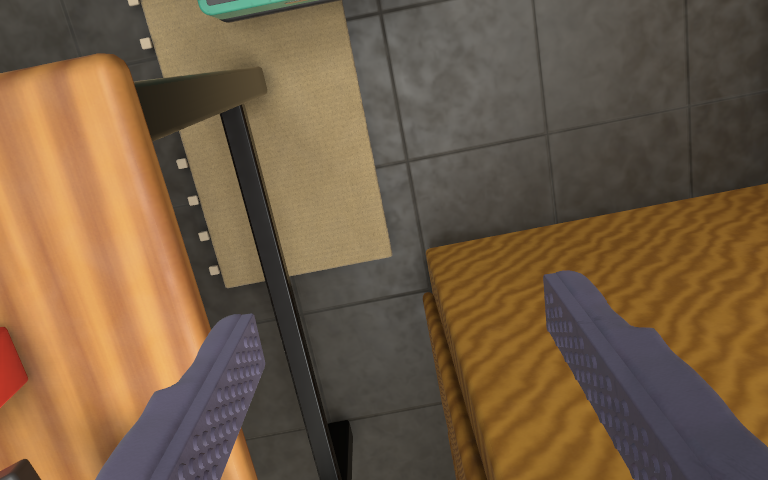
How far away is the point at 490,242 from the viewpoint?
1.21m

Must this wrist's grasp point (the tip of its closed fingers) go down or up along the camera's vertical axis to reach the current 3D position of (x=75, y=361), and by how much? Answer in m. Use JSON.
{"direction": "down", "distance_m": 0.081}

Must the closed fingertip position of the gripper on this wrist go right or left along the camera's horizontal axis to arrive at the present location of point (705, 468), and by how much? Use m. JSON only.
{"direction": "right", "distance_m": 0.042}

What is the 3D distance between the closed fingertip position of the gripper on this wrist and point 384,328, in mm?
1209

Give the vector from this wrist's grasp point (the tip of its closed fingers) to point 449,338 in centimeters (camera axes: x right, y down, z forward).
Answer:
(10.1, 13.5, 77.6)

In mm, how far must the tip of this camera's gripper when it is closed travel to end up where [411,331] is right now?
1217

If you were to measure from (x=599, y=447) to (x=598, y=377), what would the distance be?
530 mm

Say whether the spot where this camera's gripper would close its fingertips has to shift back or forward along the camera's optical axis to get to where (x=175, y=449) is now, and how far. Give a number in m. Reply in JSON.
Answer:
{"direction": "back", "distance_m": 0.058}

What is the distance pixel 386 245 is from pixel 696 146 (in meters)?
0.70

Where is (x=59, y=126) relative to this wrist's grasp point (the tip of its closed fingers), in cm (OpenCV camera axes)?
(-24.9, -10.8, 27.6)

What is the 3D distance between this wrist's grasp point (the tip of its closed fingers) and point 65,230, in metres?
0.40

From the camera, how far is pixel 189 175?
4.066ft

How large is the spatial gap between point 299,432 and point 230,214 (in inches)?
22.52

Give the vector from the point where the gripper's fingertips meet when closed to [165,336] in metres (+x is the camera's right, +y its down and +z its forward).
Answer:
(-0.190, 0.059, 0.331)

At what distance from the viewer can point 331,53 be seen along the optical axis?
116.0cm

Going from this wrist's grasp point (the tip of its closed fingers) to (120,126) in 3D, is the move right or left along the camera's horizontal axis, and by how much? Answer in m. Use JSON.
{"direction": "left", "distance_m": 0.205}

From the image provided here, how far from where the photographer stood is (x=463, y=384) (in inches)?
31.83

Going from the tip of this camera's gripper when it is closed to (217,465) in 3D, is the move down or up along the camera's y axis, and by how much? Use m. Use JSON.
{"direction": "down", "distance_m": 0.024}

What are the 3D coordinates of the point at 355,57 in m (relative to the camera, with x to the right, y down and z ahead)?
(-0.057, -0.366, 1.178)

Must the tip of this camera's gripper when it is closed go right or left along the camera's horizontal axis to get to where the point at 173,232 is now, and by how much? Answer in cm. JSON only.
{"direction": "left", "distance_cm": 17.8}
